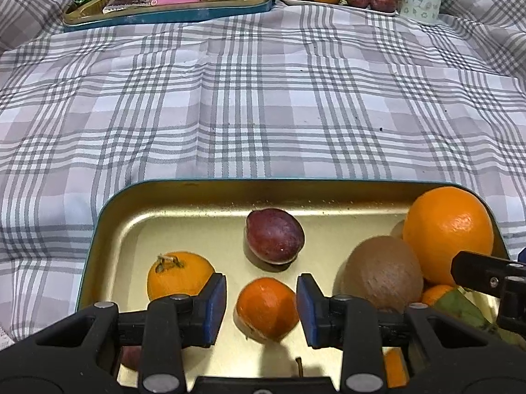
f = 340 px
Operator: If the robot turns its camera a little to the left, does the white plate located at 359,6 move toward the middle of the view? Return JSON.
Robot: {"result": "no"}
Operator: If the gripper were directly over the small mandarin located at 266,308 but should be over the stemmed mandarin located at 179,278, which way should it shift to correct the error, left or right? Return JSON.
Robot: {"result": "left"}
Operator: To centre the white plate located at 359,6 in the shot, which way should the camera pan, left or right? Return JSON.
Robot: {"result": "right"}
Operator: Someone behind the camera has a finger on the stemmed mandarin located at 179,278. Should I tell them to slide it left or right to reach the small mandarin located at 266,308? Return JSON.
Robot: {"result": "right"}
